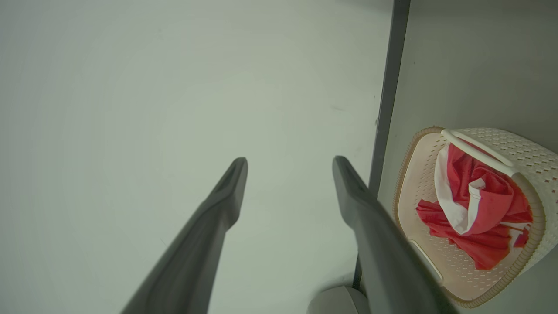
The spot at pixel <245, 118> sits 565 mm from the camera.
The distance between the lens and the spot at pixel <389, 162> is 675 mm.
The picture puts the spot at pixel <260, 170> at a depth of 669 mm.
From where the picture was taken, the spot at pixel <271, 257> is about 848 mm away.
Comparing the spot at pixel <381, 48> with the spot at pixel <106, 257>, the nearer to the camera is the spot at pixel <381, 48>.
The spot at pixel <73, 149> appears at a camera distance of 482 mm.
